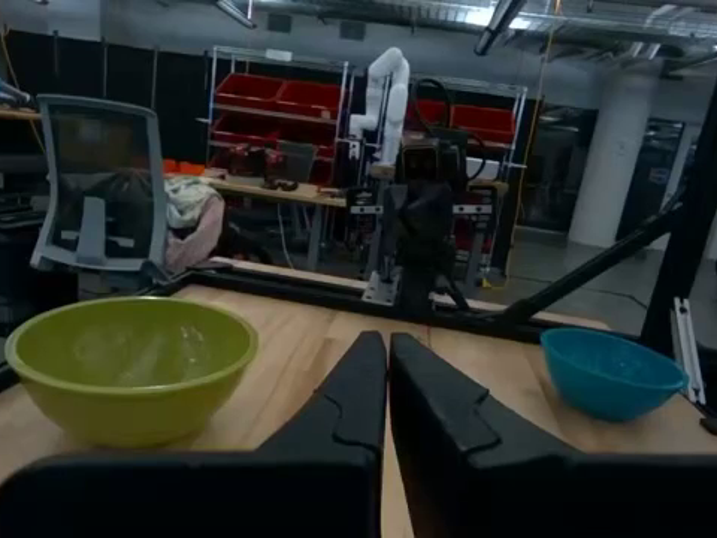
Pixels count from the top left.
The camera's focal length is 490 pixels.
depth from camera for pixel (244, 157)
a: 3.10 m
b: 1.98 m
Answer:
a
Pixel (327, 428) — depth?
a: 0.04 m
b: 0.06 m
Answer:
b
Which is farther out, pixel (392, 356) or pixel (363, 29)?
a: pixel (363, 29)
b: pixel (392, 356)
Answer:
a
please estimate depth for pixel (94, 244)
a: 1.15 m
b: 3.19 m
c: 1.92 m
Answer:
c
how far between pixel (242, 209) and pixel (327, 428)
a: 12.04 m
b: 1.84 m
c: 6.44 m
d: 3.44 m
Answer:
d
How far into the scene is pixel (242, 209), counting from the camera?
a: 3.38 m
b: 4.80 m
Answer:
a
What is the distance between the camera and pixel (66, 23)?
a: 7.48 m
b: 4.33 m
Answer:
b
